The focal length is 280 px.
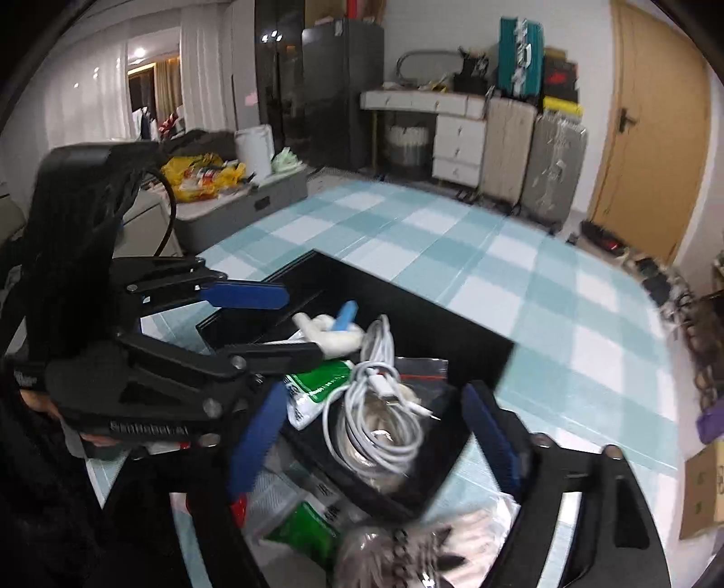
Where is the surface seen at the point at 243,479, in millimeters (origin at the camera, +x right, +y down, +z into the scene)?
(-38, 47, 62)

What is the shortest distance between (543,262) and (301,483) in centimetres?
42.0

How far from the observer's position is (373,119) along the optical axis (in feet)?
6.11

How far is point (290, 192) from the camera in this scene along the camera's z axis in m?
1.04

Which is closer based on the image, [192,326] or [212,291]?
[212,291]

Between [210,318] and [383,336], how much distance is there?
122 mm

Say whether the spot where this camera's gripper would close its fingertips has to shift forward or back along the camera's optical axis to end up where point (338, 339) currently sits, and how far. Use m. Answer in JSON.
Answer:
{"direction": "forward", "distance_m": 0.076}

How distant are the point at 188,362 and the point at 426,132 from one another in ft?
7.04

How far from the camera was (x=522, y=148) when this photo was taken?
1.31 meters

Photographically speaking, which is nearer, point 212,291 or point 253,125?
point 212,291

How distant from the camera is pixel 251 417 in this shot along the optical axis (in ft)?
0.26

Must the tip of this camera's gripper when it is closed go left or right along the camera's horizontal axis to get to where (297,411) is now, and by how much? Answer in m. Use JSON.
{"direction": "left", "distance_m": 0.056}

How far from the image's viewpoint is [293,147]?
97.61 inches

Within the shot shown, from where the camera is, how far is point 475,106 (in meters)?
1.33

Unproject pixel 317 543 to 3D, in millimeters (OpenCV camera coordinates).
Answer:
(-34, 136, 120)

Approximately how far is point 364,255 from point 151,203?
67.9 centimetres

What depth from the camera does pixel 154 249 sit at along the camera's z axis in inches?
23.16

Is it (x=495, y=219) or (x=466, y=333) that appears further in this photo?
(x=495, y=219)

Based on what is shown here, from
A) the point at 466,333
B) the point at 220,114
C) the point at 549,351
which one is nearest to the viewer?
the point at 466,333

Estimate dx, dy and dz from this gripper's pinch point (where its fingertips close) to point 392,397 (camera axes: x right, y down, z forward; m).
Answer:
(0.008, 0.010, 0.019)

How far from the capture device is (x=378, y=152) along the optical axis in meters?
2.07

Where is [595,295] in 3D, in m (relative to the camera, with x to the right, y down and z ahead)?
(0.322, -0.026, 0.312)

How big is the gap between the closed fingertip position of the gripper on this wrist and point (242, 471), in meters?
0.08

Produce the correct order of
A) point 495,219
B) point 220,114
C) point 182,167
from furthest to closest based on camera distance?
point 220,114 → point 182,167 → point 495,219

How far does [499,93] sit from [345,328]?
6.163ft

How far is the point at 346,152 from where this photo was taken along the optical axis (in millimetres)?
2048

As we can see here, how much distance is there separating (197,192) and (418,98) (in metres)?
1.54
